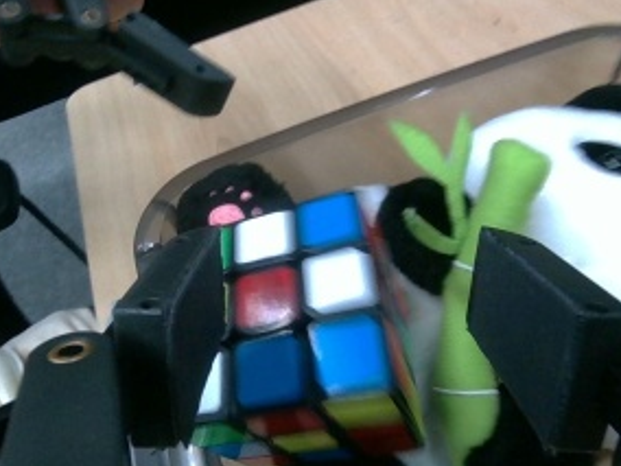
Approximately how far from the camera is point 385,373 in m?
0.12

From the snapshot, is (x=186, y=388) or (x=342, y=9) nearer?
(x=186, y=388)

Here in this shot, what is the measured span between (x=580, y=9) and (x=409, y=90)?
33.5 cm

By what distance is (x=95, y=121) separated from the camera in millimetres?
440

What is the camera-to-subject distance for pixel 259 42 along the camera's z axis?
0.48 m

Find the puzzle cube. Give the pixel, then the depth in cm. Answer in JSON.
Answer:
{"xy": [305, 331], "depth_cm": 13.0}

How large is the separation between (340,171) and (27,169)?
1.49 meters

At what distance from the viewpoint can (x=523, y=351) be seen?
8.5cm

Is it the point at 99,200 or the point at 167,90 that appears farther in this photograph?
the point at 99,200

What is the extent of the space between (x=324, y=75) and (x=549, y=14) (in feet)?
0.70

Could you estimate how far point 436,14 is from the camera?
18.30 inches

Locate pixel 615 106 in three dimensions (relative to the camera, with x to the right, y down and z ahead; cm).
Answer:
(12.9, -5.4, 20.3)

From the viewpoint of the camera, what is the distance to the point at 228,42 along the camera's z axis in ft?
1.59

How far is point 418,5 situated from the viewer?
478mm

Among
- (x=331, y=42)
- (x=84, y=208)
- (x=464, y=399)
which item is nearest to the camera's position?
(x=464, y=399)

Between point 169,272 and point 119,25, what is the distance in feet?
0.40

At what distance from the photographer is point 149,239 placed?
0.17m

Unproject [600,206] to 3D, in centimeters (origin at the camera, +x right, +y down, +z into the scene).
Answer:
(9.7, -0.9, 16.0)
